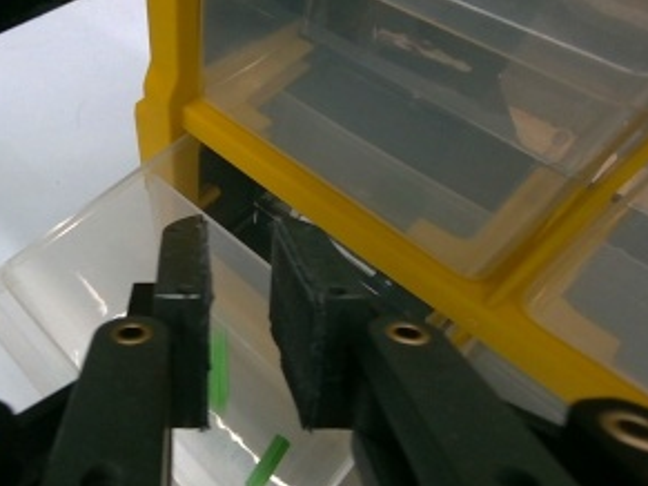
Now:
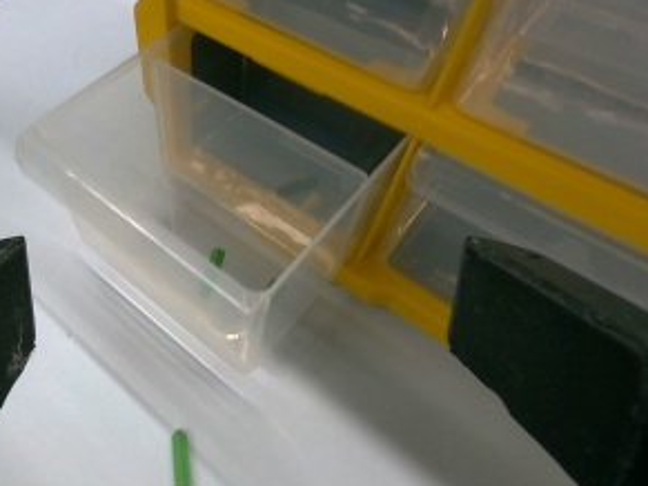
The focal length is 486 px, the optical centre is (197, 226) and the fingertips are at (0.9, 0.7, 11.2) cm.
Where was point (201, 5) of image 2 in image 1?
[212, 120]
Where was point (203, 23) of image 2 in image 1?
[214, 141]
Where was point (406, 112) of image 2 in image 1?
[456, 303]
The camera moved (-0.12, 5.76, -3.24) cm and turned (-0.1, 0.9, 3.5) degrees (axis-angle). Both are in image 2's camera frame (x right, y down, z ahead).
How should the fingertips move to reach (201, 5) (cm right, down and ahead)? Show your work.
In image 1: (212, 120)
Lens distortion: small
Corrected for the turn = (212, 120) rotated by (0.1, -0.9, -3.5) degrees = (198, 119)
Disparity in y = 119 - 5 = 114 px
Pixels from centre = 119 - 226 = -107 px
Depth = (focal length × move down - pixels from centre × move ahead) / disparity = (486 × 5.76 - (-107) × (-3.24)) / 114 = (2799.36 - 346.68) / 114 = 2452.68 / 114 = 21.5 cm
Right of the camera = (x - centre x) × depth / focal length = (201 - 197) × 21.5 / 486 = 0.2 cm
Down from the camera = (y - centre y) × depth / focal length = (5 - 226) × 21.5 / 486 = -9.8 cm
Offset = (right, down, depth) - fingertips = (0.2, -9.8, 21.5) - (0.9, 0.7, 11.2) = (-0.7, -10.5, 10.3) cm
Is that point where the fingertips would close? no
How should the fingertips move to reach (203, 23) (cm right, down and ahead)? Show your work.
In image 1: (214, 141)
Lens distortion: small
Corrected for the turn = (214, 141) rotated by (0.1, -0.9, -3.5) degrees = (201, 140)
Disparity in y = 140 - 23 = 117 px
Pixels from centre = 140 - 226 = -86 px
Depth = (focal length × move down - pixels from centre × move ahead) / disparity = (486 × 5.76 - (-86) × (-3.24)) / 117 = (2799.36 - 278.64) / 117 = 2520.72 / 117 = 21.5 cm
Right of the camera = (x - centre x) × depth / focal length = (203 - 197) × 21.5 / 486 = 0.3 cm
Down from the camera = (y - centre y) × depth / focal length = (23 - 226) × 21.5 / 486 = -9.0 cm
Offset = (right, down, depth) - fingertips = (0.3, -9.0, 21.5) - (0.9, 0.7, 11.2) = (-0.6, -9.7, 10.3) cm
Is that point where the fingertips would close? no
